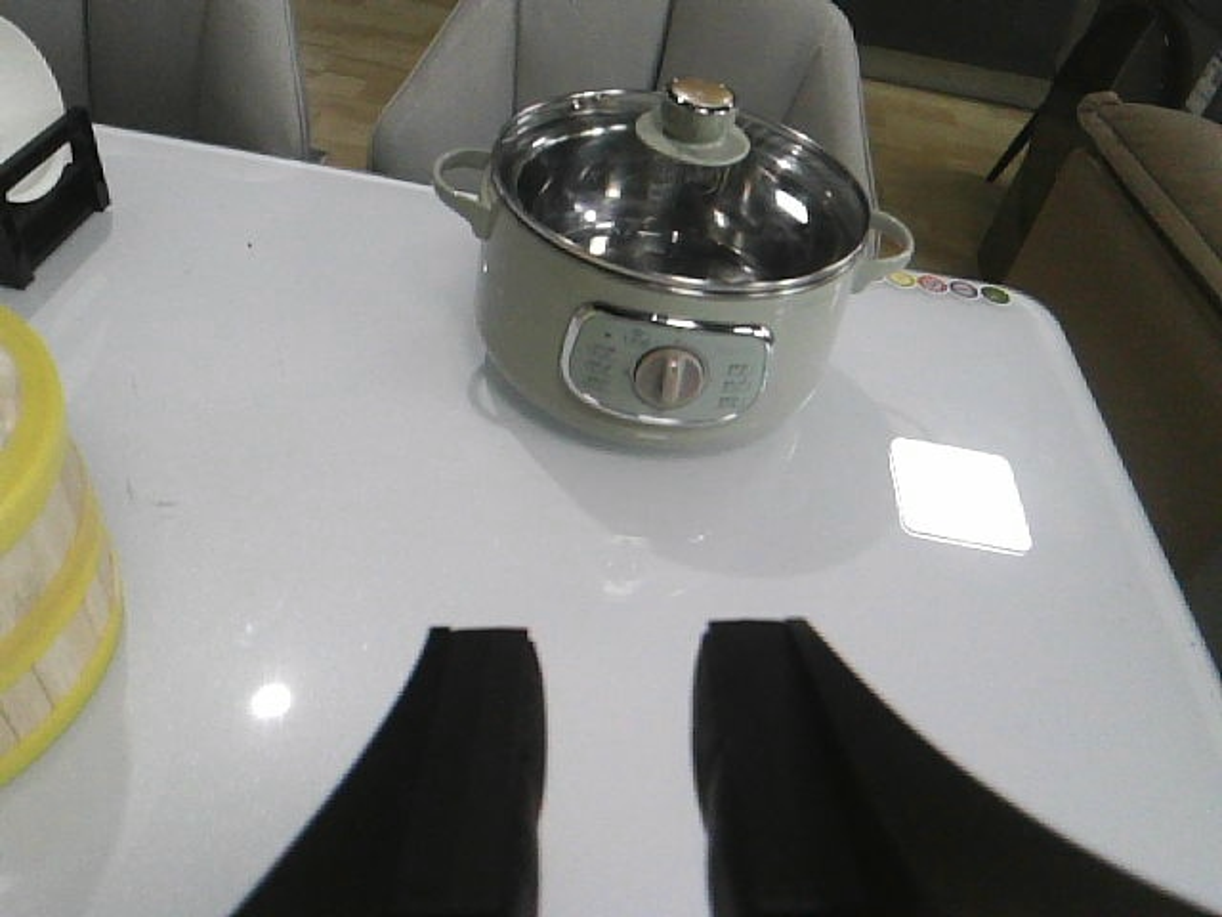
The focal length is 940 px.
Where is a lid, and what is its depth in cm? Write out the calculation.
Pixel: (617, 151)
Opposite edges: (503, 135), (865, 231)
Apparent span = √((865 − 503)² + (231 − 135)²) = 375 px
Physical span ≈ 23.3 cm
Distance from the camera = focal length × physical span / apparent span = 940 × 23.3 / 375 = 58.4 cm
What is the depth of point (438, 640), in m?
0.111
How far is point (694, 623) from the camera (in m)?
0.519
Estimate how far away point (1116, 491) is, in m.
0.661
